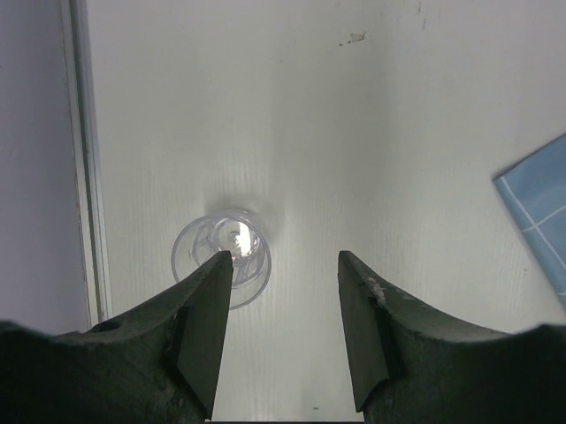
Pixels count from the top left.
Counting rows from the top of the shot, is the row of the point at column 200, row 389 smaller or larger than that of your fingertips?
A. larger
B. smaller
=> A
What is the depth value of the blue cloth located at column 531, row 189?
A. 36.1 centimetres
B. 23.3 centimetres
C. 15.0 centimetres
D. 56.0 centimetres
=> A
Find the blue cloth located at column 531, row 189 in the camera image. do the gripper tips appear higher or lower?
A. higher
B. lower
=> B
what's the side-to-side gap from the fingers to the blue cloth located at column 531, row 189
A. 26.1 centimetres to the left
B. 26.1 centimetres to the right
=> B
